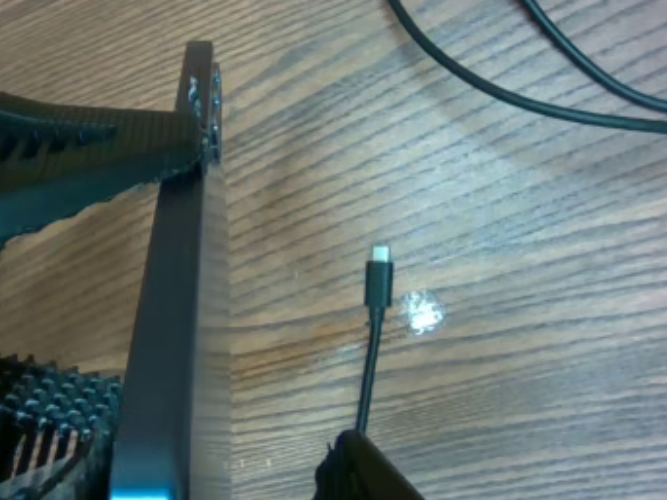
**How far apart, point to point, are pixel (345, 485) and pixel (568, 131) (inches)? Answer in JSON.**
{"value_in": 9.2}

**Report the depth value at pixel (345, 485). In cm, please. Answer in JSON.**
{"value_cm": 8.6}

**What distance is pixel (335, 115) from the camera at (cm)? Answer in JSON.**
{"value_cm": 30.1}

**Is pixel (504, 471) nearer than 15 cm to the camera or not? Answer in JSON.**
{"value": false}

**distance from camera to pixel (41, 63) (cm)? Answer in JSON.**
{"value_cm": 33.3}

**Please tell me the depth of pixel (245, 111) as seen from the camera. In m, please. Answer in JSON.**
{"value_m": 0.309}

